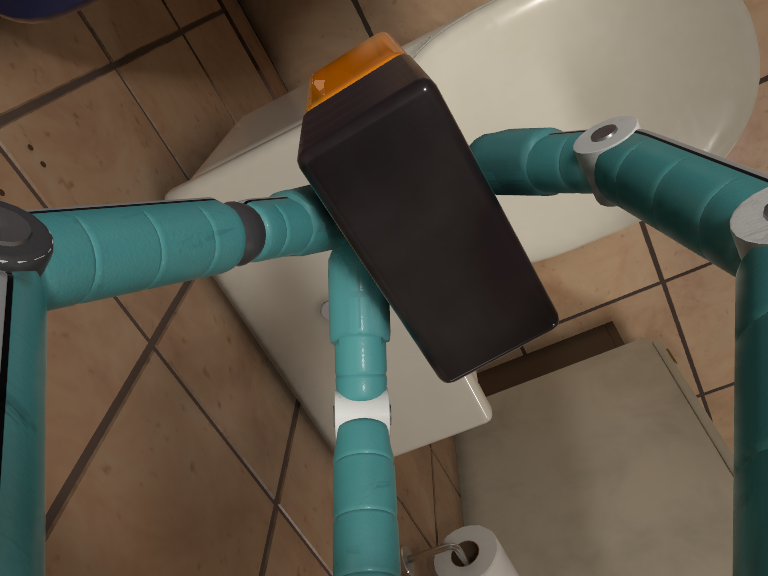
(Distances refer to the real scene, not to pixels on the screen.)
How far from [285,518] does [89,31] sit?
528 mm

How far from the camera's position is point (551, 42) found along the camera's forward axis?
0.861 m

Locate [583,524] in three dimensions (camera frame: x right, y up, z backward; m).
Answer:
(0.335, -0.397, -1.146)

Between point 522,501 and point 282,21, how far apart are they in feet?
3.250

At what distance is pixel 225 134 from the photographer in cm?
93.5

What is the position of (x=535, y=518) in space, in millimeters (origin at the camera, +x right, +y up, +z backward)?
(267, -406, -1203)

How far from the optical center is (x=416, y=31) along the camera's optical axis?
4.188ft

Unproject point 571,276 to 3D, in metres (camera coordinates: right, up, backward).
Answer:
(0.415, 0.025, -1.511)

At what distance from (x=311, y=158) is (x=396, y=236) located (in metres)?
0.024

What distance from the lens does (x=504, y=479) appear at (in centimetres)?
131.3

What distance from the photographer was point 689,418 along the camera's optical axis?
4.025 ft

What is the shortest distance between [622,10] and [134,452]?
2.451 ft

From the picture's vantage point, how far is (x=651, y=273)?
150.4 centimetres

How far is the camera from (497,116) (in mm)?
906

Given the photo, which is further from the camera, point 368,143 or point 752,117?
point 752,117

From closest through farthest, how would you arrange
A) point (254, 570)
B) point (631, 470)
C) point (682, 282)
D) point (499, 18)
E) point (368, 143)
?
point (368, 143) → point (254, 570) → point (499, 18) → point (631, 470) → point (682, 282)

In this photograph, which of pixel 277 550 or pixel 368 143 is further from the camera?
pixel 277 550

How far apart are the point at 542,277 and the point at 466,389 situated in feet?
2.597

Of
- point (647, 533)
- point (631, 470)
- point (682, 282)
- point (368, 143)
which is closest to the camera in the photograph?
point (368, 143)

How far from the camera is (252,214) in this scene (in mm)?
133

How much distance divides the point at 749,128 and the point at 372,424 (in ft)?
4.716

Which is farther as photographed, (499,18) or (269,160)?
(499,18)

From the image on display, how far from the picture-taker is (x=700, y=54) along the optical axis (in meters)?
0.865
